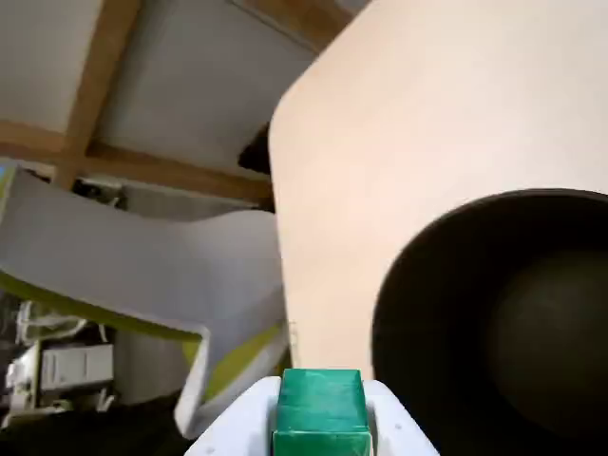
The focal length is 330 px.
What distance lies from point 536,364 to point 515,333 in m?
0.02

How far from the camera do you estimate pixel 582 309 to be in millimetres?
159

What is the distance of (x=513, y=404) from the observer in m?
0.18

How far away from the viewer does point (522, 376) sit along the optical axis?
17.5cm

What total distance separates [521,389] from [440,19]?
0.761ft

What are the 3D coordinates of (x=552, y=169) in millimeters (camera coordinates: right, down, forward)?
(143, -42, 172)

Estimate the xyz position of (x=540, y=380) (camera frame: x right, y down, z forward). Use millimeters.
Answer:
(135, 67, 169)

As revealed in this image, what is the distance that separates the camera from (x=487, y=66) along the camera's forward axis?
19.6 centimetres

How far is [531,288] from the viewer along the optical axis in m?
0.17

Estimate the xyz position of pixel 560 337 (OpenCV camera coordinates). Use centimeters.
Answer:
(14.2, 4.4, 16.5)

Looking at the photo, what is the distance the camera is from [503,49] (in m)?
0.19

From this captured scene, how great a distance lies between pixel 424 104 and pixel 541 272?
12.7 centimetres

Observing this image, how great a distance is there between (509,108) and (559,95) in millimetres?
23

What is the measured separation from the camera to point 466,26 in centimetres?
20.5

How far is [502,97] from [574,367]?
5.89 inches

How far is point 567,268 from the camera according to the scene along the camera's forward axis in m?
0.16

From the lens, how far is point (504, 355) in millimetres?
181

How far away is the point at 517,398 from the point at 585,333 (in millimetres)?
48
